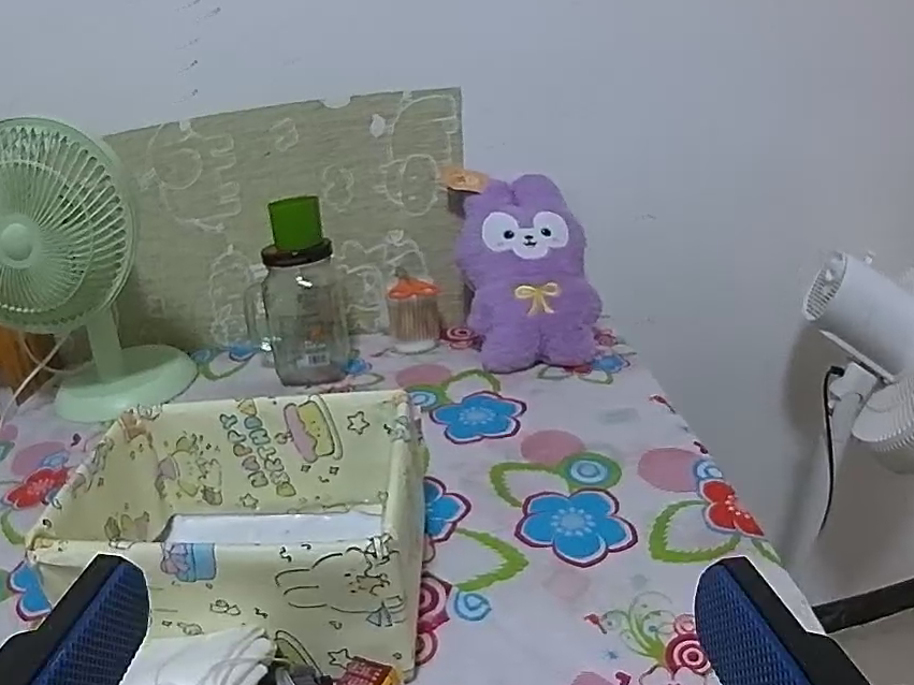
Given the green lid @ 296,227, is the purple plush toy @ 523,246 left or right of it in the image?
Right

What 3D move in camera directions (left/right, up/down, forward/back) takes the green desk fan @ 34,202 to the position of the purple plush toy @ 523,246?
Right 17.4 in; down 0.9 in; forward 6.1 in

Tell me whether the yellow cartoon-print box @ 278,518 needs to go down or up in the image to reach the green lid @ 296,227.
Up

